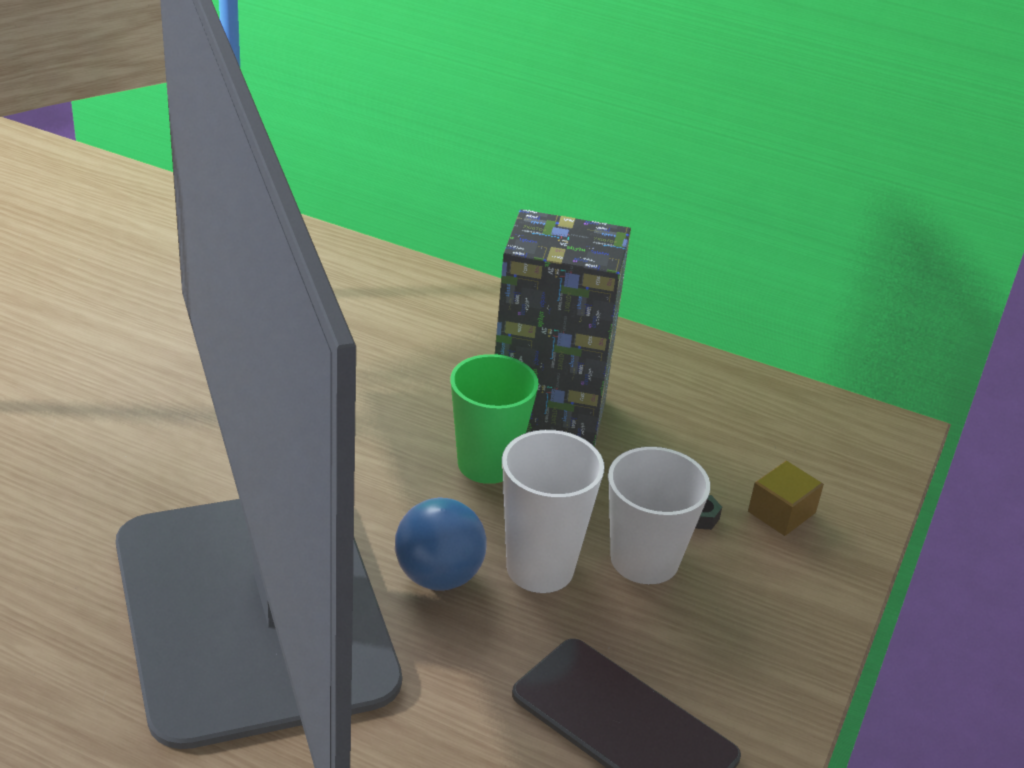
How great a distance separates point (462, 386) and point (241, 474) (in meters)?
0.251

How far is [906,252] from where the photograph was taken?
1.427m

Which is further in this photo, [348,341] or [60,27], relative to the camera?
[60,27]

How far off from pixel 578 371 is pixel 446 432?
0.418 ft

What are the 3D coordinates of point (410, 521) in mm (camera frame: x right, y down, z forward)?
(-72, 98, 1037)

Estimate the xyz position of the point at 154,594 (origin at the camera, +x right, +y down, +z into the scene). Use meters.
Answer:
(-0.252, 0.148, 1.028)

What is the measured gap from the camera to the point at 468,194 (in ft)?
5.303

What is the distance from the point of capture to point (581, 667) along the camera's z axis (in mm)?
1007

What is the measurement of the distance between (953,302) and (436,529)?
661 mm

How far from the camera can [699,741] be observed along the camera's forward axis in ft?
3.162

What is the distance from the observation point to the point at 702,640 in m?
1.047

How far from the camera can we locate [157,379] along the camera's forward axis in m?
1.235

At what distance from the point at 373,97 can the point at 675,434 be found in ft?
1.938

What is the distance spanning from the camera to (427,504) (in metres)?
1.044

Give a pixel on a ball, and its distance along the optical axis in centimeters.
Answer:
[440, 544], 102.3 centimeters

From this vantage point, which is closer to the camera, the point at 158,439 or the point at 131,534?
the point at 131,534

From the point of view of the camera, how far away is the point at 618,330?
1344 millimetres

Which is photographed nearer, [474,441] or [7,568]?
[7,568]
